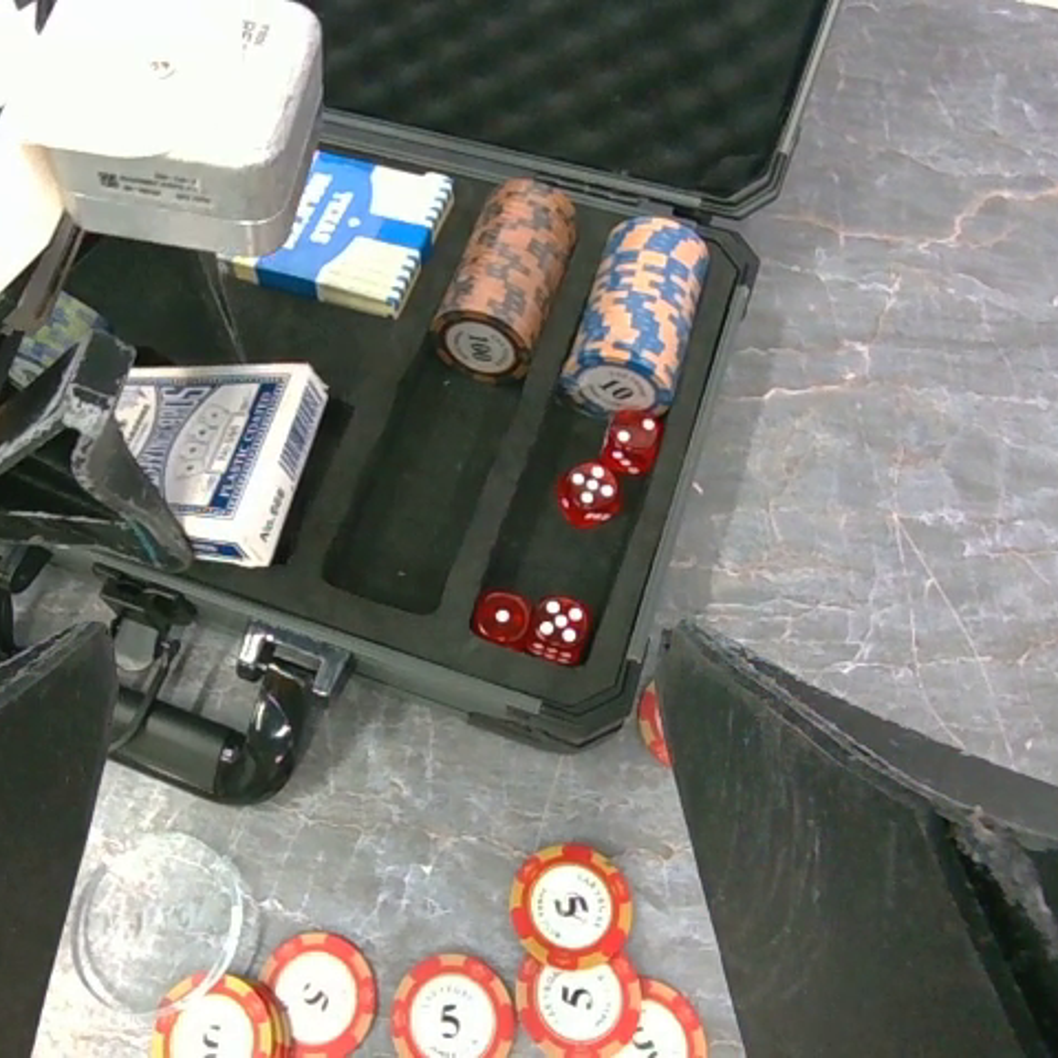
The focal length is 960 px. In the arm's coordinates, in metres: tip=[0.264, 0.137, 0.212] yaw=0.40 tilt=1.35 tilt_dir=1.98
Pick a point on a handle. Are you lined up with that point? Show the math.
Handle: pixel (208, 759)
Where the gripper would land if lowered vertically: (426, 838)
Offset right in the image ≈ -0.073 m
Offset up in the image ≈ 0.024 m
Image right, in the arm's axes = (cos(yaw), sin(yaw)) = (cos(0.40), sin(0.40)) = (0.921, 0.389)
Image up, in the arm's axes = (-sin(yaw), cos(yaw)) = (-0.389, 0.921)
Move = offset right · image right + offset up · image up = -0.073 · (0.921, 0.389) + 0.024 · (-0.389, 0.921) = (-0.077, -0.006) m
Target = tip + move = (0.264, 0.137) + (-0.077, -0.006) = (0.187, 0.131) m
Distance to move = √((-0.077)² + (-0.006)²) = 0.077 m
Lined up (within 0.02 m)? 0.077 ≥ 0.02, so no
